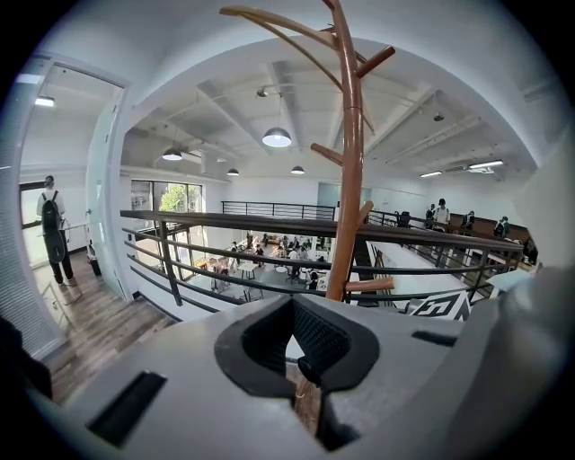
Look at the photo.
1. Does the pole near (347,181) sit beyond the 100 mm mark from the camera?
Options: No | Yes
Yes
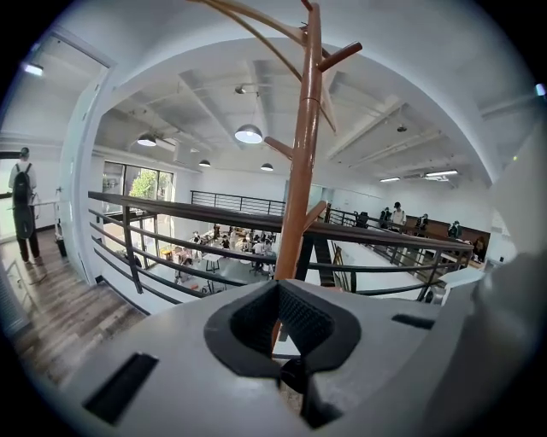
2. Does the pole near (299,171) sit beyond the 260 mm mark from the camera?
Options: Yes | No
No
